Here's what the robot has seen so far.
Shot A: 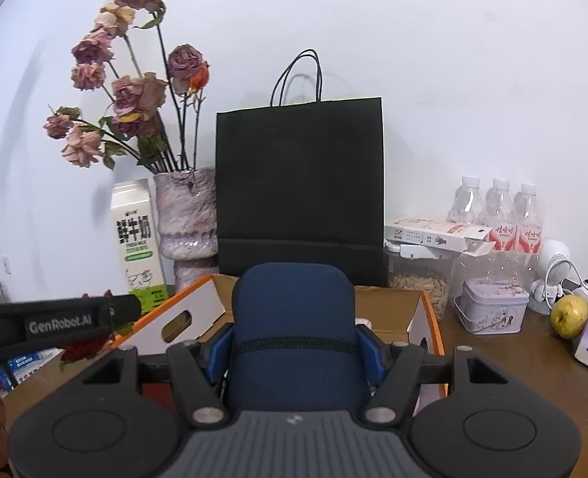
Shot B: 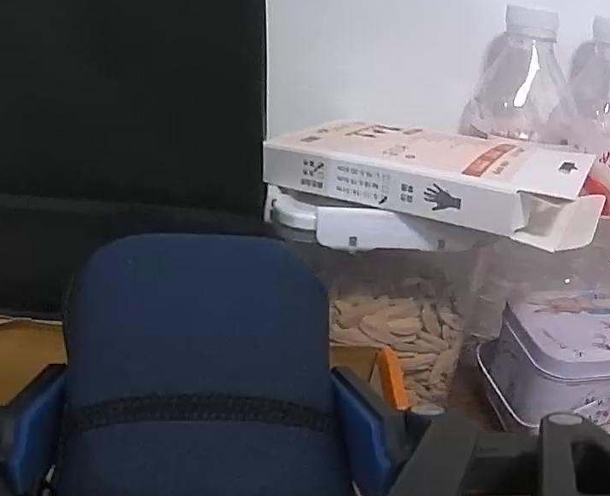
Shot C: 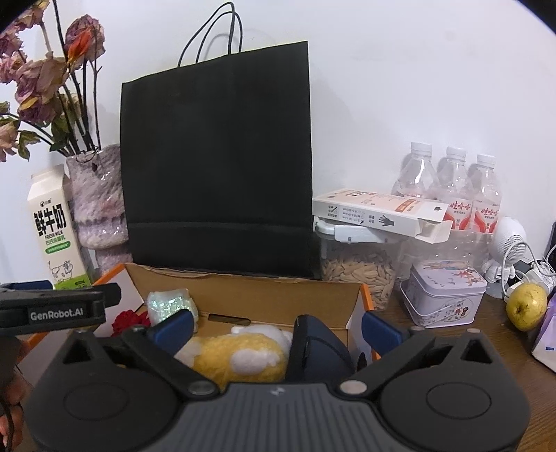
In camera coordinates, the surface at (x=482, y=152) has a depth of 30.5 cm.
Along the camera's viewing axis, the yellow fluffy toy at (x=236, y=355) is 16.1 cm out.
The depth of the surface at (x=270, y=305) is 30.6 cm.
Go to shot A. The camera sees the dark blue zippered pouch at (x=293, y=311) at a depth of 12.9 cm.
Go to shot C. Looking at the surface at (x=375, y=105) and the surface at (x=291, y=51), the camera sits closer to the surface at (x=291, y=51).
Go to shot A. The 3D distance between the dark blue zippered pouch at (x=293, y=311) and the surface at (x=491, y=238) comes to 43.0 cm.
